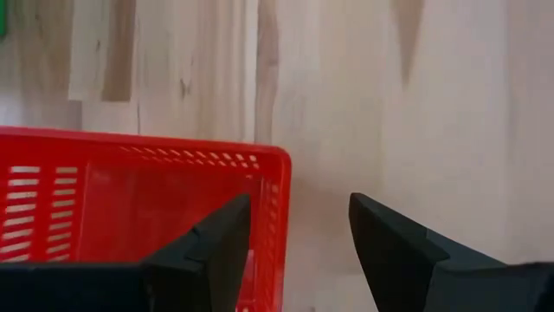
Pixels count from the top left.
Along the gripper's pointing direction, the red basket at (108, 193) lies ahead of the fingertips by 8.2 cm.
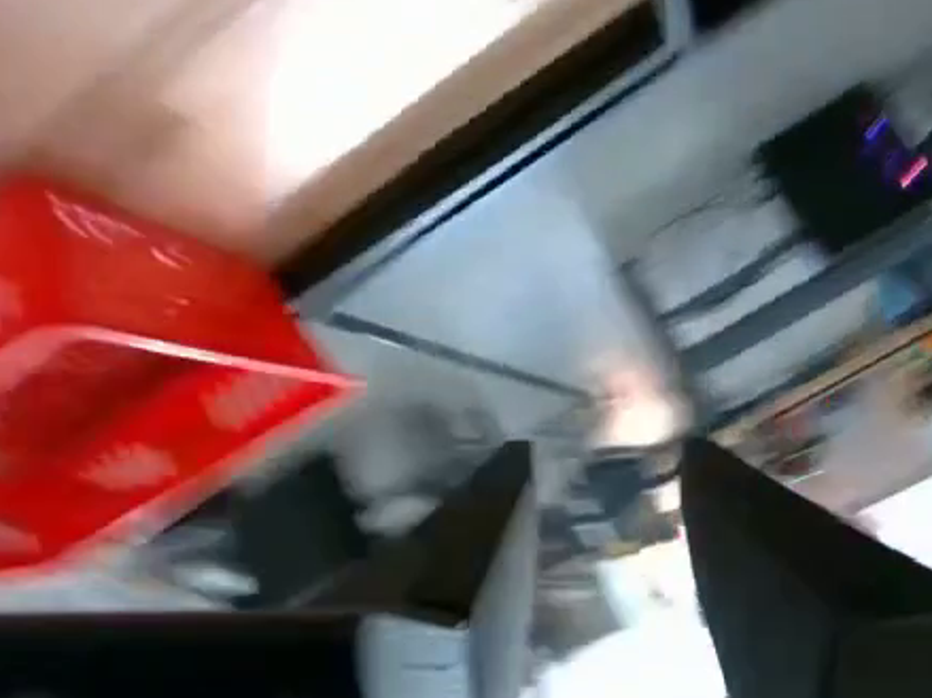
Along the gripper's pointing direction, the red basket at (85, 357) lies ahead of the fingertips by 12.3 cm.
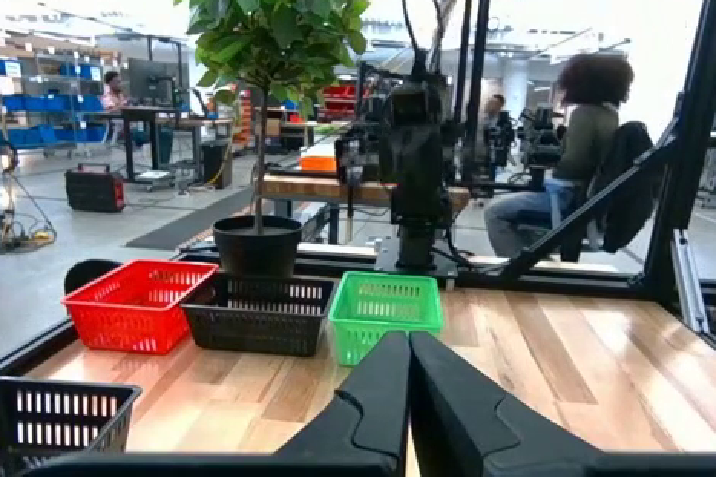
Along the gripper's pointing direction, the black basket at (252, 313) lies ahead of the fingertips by 38.2 cm.
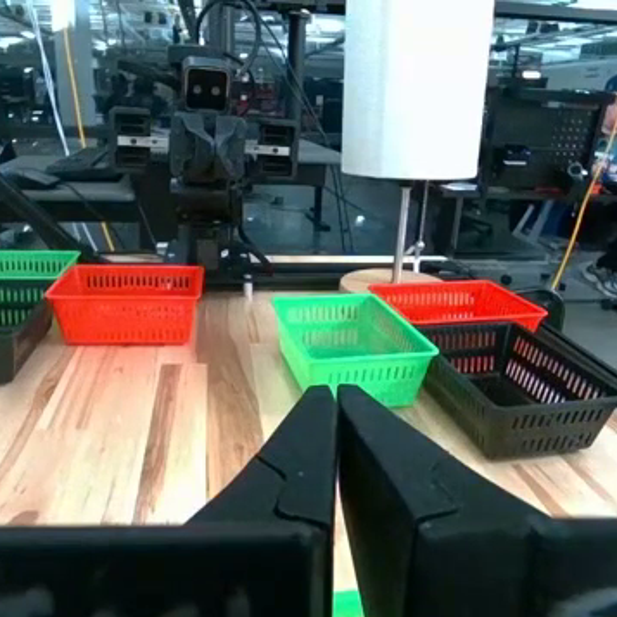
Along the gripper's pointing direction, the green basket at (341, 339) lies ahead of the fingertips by 41.4 cm.
